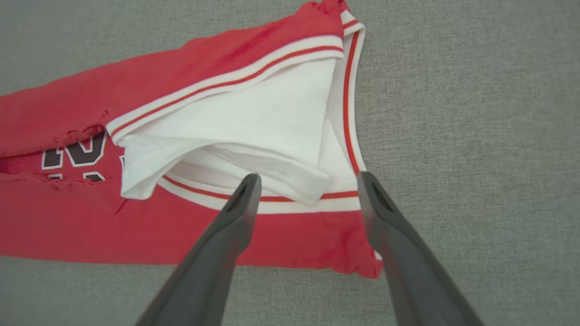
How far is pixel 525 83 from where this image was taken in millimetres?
146

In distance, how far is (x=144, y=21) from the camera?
0.227 meters

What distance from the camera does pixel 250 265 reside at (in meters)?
0.169

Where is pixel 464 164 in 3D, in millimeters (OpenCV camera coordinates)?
(109, 1, 146)

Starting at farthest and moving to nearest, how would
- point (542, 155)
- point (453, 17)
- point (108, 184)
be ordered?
1. point (108, 184)
2. point (453, 17)
3. point (542, 155)

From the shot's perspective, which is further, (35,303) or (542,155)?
(35,303)

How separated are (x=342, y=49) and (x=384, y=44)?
4.6 centimetres

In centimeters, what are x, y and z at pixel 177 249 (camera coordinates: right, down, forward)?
(-8.3, 6.5, 18.3)

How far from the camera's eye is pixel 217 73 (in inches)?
6.59

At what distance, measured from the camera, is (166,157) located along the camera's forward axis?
14.1 cm

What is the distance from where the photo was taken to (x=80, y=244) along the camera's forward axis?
206 mm

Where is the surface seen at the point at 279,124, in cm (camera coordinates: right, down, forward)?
(-0.6, -2.4, 15.2)

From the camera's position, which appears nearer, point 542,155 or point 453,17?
point 542,155

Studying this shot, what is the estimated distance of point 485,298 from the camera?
0.136 meters

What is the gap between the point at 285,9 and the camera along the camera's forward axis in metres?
0.194

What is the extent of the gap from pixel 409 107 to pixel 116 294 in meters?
0.265

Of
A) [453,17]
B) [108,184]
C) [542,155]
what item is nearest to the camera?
[542,155]

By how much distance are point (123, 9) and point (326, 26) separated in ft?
0.724

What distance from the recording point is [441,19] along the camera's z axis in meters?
0.165

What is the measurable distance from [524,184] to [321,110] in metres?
0.131

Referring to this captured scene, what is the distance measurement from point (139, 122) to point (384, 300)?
196 millimetres

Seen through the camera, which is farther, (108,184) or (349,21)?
(108,184)

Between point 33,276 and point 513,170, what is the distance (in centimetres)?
39.5
